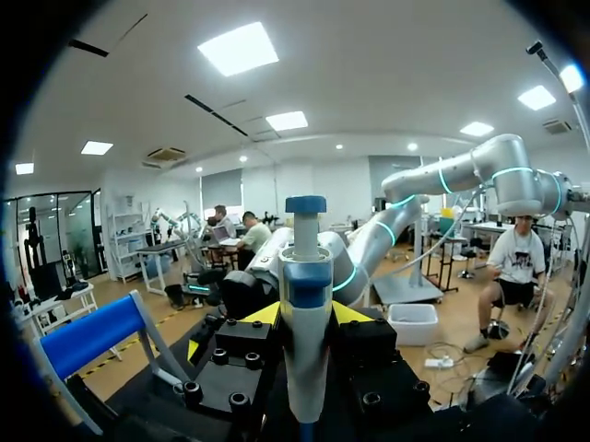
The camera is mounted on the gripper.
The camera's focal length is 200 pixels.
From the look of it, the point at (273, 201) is 18 feet from the camera.
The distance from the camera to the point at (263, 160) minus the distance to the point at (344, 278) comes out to 15 feet.
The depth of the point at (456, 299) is 6 feet.
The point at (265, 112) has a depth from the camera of 8 feet.
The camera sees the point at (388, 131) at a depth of 11 feet.
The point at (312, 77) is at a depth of 6 feet.
